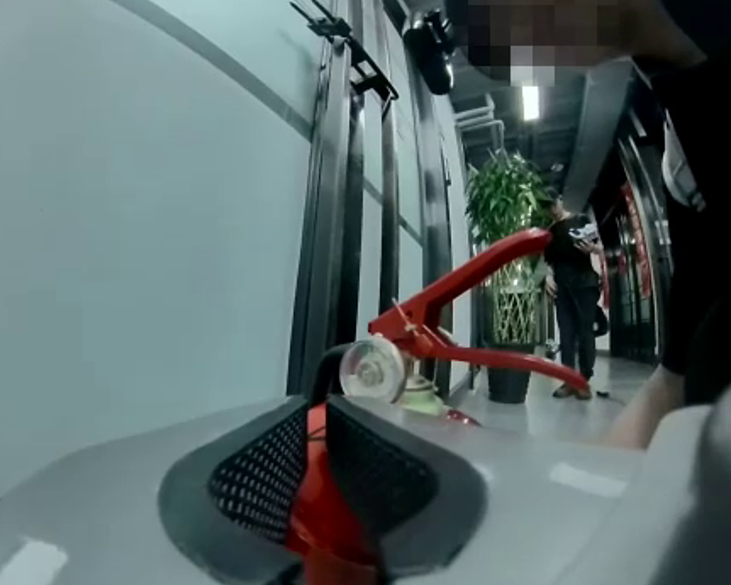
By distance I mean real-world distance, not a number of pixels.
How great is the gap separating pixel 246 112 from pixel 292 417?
0.408 metres

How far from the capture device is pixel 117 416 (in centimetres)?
17.1

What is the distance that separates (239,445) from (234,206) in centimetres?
31.5

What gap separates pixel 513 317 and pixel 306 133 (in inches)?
66.44

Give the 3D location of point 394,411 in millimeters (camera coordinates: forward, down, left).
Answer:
(97, 46, -12)

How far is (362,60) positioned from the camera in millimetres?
460

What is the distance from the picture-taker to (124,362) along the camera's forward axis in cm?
18.3

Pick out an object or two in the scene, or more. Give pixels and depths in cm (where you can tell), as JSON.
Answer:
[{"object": "red lever handle", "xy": [480, 272]}, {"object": "round pressure gauge", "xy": [373, 370], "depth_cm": 12.7}]

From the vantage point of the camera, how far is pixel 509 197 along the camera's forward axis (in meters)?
1.394

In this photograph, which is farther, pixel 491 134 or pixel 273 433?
pixel 491 134

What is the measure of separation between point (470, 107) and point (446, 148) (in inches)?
60.92

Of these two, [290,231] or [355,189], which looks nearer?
[290,231]

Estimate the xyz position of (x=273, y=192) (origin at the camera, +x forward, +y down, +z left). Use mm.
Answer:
(358, -154, 138)

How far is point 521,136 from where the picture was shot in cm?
279.8

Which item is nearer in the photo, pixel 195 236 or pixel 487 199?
pixel 195 236

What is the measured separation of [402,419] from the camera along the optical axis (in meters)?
0.087

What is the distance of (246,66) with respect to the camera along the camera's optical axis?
294mm

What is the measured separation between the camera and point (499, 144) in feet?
8.881
